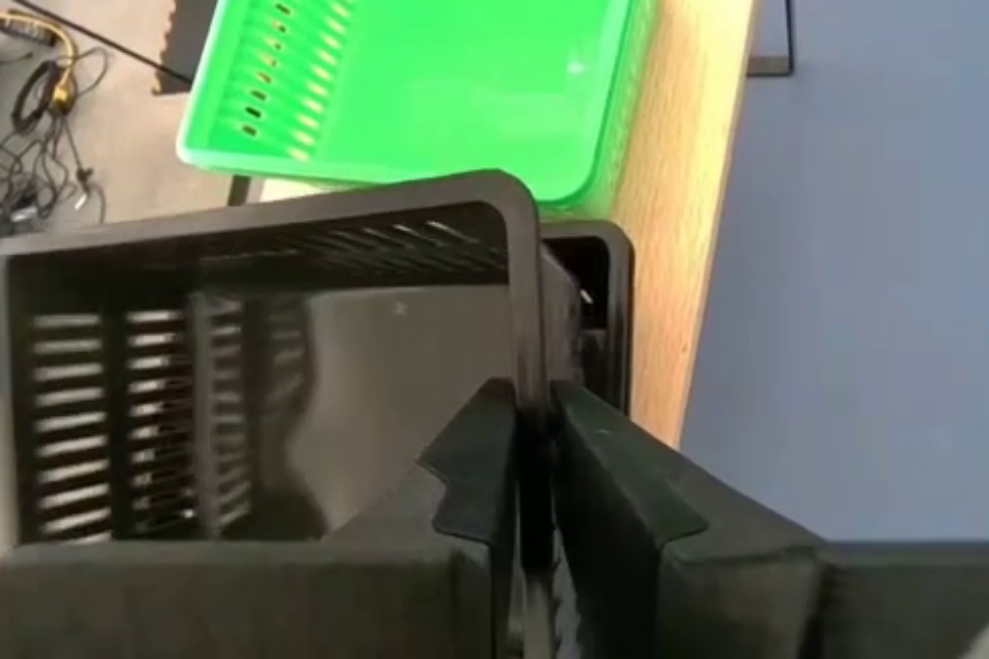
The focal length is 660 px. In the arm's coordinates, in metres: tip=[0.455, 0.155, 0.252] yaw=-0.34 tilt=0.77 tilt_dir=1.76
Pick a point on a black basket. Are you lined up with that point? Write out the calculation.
Black basket: pixel (199, 344)
Spot straight below the gripper: (721, 471)
Offset right in the picture ≈ -0.119 m
Offset up in the picture ≈ 0.031 m
Picture right, in the arm's axes = (cos(yaw), sin(yaw)) = (cos(-0.34), sin(-0.34)) = (0.943, -0.333)
Picture up, in the arm's axes = (-sin(yaw), cos(yaw)) = (0.333, 0.943)
Move = offset right × picture right + offset up × picture up = -0.119 × (0.943, -0.333) + 0.031 × (0.333, 0.943) = (-0.102, 0.069) m
Target = tip + move = (0.455, 0.155) + (-0.102, 0.069) = (0.353, 0.224) m
Length of the move = √((-0.102)² + 0.069²) = 0.123 m
Lined up (within 0.02 m)? 0.123 ≥ 0.02, so no
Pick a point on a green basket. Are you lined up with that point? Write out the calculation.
Green basket: pixel (423, 53)
Spot straight below the gripper: (721, 471)
Offset right in the picture ≈ -0.078 m
Offset up in the picture ≈ 0.160 m
Picture right, in the arm's axes = (cos(yaw), sin(yaw)) = (cos(-0.34), sin(-0.34)) = (0.943, -0.333)
Picture up, in the arm's axes = (-sin(yaw), cos(yaw)) = (0.333, 0.943)
Move = offset right × picture right + offset up × picture up = -0.078 × (0.943, -0.333) + 0.160 × (0.333, 0.943) = (-0.020, 0.177) m
Target = tip + move = (0.455, 0.155) + (-0.020, 0.177) = (0.435, 0.332) m
Length of the move = √((-0.020)² + 0.177²) = 0.178 m
Lined up (within 0.02 m)? 0.178 ≥ 0.02, so no
